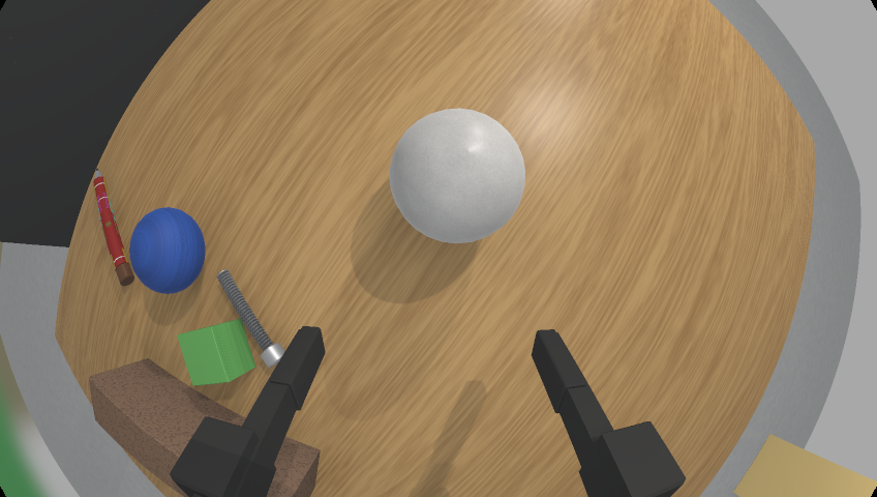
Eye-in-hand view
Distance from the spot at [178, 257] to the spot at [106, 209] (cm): 15.9
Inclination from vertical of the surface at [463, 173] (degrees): 77
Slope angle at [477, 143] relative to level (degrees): 11
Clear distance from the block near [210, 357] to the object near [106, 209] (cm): 9.7
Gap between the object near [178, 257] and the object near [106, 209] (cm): 5.5
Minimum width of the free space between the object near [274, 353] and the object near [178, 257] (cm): 1.3
